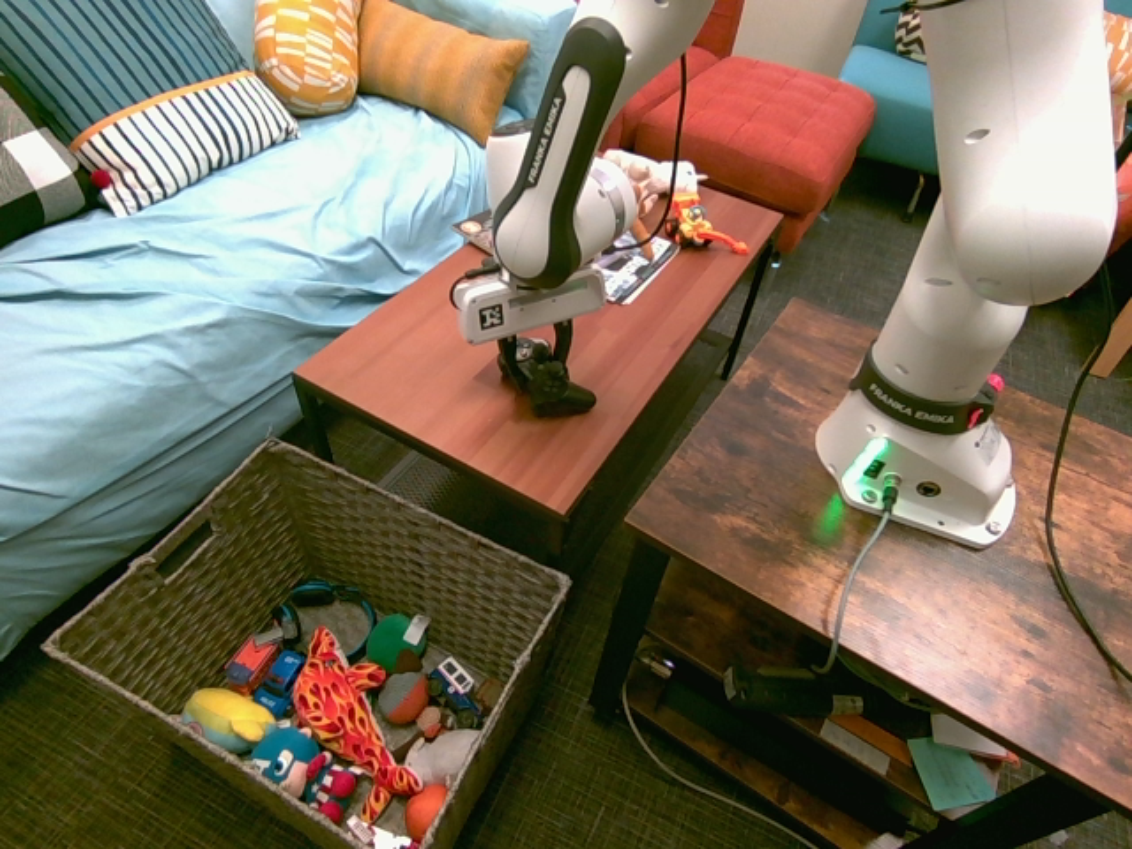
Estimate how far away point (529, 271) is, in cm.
70.6
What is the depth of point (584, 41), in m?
0.58
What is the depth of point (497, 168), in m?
0.76
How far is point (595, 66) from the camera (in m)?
0.59
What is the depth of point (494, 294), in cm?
85.1
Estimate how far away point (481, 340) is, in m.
0.88
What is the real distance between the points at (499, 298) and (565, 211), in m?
0.22
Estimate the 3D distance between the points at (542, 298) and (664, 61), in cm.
34.5
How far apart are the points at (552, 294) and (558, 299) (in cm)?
1.0
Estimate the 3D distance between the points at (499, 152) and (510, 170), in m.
0.02
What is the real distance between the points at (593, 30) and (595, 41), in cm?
0.8
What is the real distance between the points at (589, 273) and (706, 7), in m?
0.35
